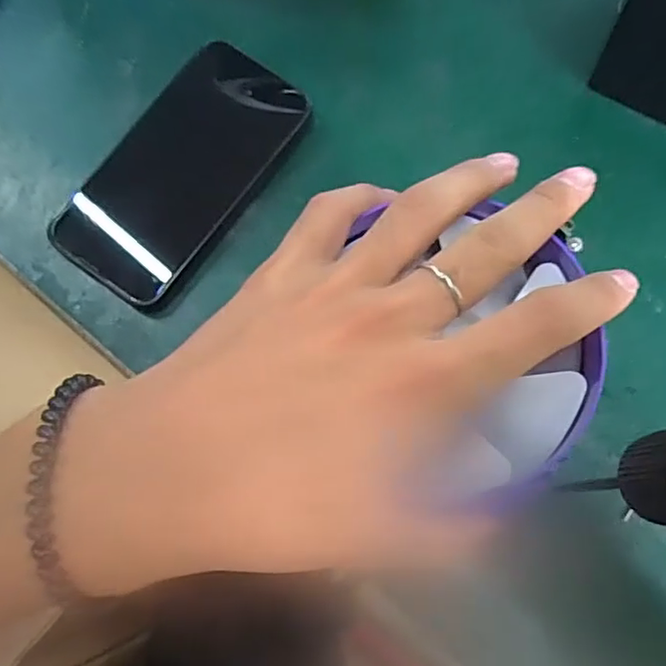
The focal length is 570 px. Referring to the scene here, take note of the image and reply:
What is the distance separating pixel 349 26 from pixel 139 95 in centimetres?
12.8

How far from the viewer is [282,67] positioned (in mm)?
351

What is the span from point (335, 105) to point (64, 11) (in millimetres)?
164

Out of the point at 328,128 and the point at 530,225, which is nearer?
the point at 530,225

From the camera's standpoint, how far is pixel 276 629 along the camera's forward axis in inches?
24.01

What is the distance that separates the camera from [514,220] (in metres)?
0.19

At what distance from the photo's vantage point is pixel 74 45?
0.36 meters

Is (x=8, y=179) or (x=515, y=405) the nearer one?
(x=515, y=405)

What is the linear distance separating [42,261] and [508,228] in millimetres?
249

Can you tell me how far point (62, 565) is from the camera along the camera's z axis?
139 mm

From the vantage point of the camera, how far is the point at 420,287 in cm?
17.6

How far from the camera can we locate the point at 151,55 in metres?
0.36

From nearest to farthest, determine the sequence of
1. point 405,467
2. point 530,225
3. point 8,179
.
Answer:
point 405,467 < point 530,225 < point 8,179

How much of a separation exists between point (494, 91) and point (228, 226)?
0.571 ft

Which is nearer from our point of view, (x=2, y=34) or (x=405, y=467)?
(x=405, y=467)

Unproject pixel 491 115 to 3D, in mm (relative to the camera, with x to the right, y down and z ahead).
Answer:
(95, -126, 346)

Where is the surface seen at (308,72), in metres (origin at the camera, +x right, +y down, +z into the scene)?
(-0.012, -0.148, 0.352)

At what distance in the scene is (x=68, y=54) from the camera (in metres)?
0.36

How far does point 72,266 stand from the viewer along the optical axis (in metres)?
0.32

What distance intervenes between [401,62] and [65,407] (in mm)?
288

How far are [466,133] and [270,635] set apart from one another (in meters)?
0.54

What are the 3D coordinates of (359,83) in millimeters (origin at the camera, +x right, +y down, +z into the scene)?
(17, -143, 353)

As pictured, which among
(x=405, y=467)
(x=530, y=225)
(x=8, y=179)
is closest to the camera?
(x=405, y=467)
